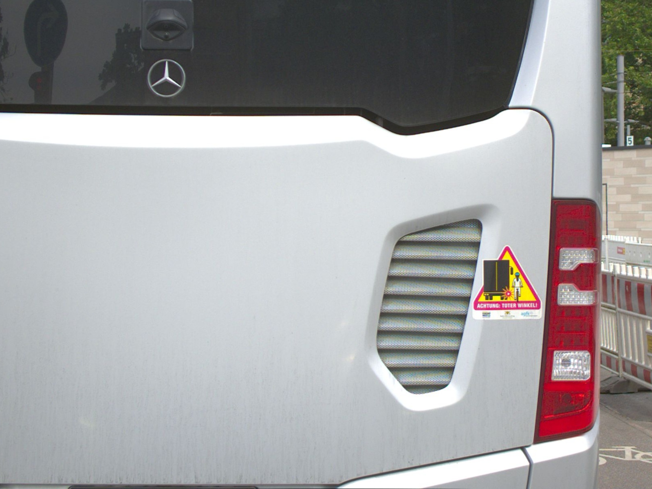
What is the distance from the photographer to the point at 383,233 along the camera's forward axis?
161 inches

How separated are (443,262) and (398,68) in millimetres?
549

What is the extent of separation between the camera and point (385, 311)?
381 cm

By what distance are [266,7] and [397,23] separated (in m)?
0.36

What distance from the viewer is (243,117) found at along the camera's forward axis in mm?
3801

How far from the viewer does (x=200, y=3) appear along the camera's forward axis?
150 inches

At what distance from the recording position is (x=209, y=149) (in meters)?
3.81

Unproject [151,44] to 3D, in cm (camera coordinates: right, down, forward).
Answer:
(-47, -53, 374)

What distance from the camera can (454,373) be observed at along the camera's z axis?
390cm

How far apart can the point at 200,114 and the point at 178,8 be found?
11.4 inches

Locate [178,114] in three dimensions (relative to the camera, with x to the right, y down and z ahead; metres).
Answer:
(-0.41, -0.35, 3.83)

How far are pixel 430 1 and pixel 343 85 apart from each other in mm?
332

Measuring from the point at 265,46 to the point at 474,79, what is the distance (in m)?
0.58

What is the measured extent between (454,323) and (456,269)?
0.51ft

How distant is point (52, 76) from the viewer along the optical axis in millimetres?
3779

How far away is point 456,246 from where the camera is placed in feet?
12.8

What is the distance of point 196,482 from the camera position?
12.5ft

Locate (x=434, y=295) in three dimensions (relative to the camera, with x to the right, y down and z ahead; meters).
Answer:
(0.30, 0.14, 3.89)
